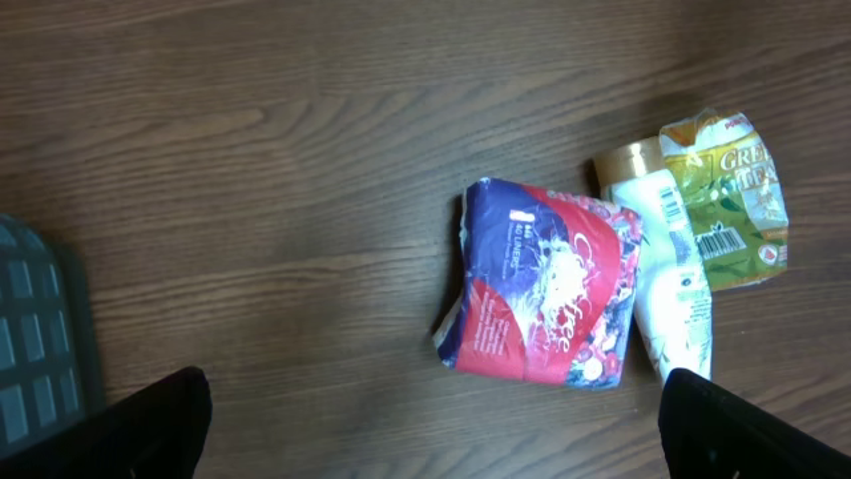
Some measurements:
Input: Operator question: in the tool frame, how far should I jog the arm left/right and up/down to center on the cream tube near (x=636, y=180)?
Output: Right by 15.4 cm and down by 2.7 cm.
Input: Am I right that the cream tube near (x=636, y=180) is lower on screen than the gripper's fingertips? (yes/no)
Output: No.
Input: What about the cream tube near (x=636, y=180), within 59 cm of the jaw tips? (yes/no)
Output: Yes.
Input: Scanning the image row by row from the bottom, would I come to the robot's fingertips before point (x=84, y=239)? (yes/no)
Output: Yes.
